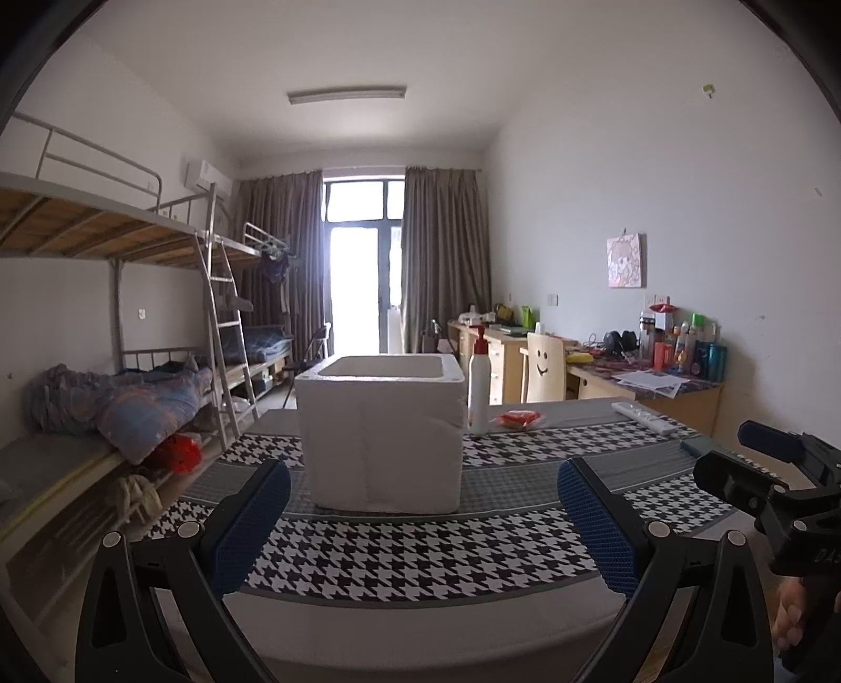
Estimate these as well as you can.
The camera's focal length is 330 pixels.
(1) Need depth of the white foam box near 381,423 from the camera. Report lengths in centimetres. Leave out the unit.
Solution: 32.7
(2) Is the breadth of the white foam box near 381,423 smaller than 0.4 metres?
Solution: Yes
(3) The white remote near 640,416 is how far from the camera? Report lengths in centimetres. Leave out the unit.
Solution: 58.2
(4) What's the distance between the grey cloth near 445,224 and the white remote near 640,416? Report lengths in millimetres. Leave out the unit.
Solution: 3777
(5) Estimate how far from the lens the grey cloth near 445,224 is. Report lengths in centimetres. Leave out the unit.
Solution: 383.4
